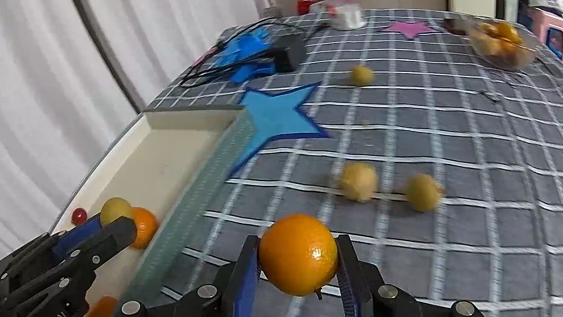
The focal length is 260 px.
If someone pokes the right side of the orange at pixel (296, 249) from the camera's perspective, does it slide farther or closer with respect to the smooth yellow fruit at pixel (114, 207)?
Answer: closer
To switch this shot from landscape to portrait, suppose you rotate it a quarter turn to the right, clockwise. Would the smooth yellow fruit at pixel (114, 207) then sit above or below the orange at pixel (296, 249)?
Answer: above
If this photo were printed and then turned round through a half circle, which side would the red fruit at pixel (79, 215) be on, left or right?
Answer: right
